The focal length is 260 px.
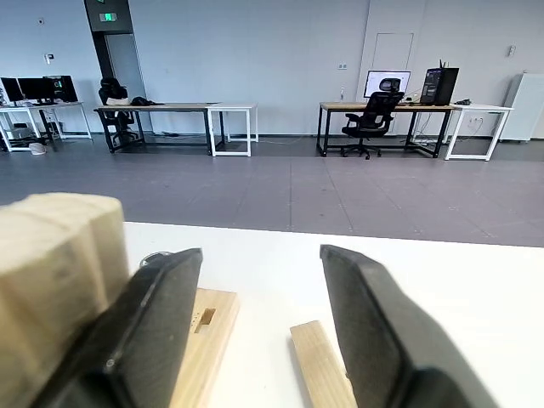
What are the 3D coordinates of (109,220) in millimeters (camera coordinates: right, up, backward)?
(-42, 1, -67)

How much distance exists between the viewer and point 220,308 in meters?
0.277

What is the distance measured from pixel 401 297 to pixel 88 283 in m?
0.076

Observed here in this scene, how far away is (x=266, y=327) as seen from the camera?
11.17 inches

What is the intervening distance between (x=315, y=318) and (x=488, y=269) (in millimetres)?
264

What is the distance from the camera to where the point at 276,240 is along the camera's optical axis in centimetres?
44.1

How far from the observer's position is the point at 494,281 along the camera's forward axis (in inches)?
13.36

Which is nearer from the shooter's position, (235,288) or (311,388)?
(311,388)

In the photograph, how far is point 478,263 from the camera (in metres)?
0.372

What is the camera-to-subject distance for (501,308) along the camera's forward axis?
0.992 feet

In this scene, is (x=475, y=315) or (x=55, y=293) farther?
(x=475, y=315)

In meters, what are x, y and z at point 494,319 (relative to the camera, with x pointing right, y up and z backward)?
(0.253, -0.108, -0.289)

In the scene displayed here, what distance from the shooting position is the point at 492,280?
1.124 feet

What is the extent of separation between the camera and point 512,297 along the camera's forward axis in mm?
314

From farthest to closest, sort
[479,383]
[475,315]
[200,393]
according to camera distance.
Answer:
[475,315]
[200,393]
[479,383]

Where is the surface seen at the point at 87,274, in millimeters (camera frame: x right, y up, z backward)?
(-43, -12, -61)

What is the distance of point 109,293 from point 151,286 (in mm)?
10

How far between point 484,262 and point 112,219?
0.469 m

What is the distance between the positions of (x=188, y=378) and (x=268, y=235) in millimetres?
273

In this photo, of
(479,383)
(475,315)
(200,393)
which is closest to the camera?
(479,383)

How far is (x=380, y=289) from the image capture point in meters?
0.065

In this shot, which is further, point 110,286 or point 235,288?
point 235,288

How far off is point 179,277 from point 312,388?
0.184 metres
